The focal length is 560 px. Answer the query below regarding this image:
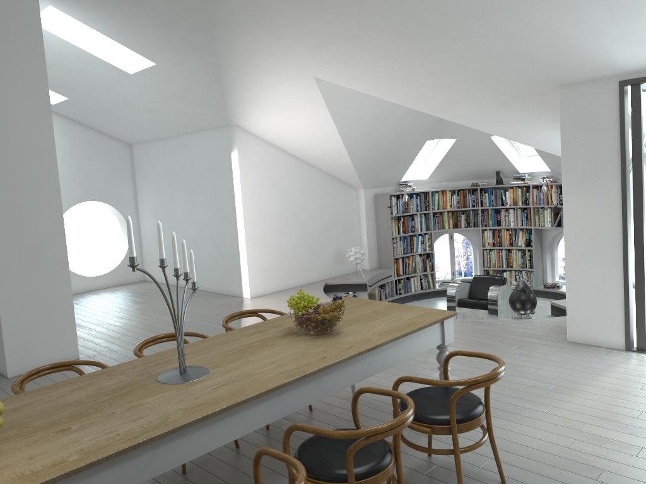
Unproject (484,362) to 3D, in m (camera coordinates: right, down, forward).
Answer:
(1.46, 1.23, 5.03)

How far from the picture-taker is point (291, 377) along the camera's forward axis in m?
2.75

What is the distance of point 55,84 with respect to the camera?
8.24m

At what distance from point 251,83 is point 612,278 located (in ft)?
14.5

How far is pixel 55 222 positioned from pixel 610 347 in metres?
5.62

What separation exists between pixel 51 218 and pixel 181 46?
2.31 metres

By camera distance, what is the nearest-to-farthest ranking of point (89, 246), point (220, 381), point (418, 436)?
point (220, 381) < point (418, 436) < point (89, 246)

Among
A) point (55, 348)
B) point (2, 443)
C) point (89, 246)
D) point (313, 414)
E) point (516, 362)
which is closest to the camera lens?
point (2, 443)

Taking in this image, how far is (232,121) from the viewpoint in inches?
320

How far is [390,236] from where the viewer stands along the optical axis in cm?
1009

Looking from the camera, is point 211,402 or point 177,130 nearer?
point 211,402

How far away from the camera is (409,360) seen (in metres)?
5.21

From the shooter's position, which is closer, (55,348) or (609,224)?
(609,224)

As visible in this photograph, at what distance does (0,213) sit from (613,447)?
18.2 ft

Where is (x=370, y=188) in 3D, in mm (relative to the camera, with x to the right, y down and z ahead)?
(869, -666, 10199)

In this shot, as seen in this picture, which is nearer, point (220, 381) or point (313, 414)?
point (220, 381)

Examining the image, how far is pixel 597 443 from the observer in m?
3.46

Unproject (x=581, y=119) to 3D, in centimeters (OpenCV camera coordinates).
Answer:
(237, -97, 512)

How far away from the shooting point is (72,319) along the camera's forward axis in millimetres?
5985

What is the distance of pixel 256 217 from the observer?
28.0 ft

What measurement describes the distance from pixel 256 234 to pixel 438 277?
19704 mm

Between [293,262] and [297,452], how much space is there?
6457 millimetres

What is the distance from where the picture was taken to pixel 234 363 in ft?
9.93
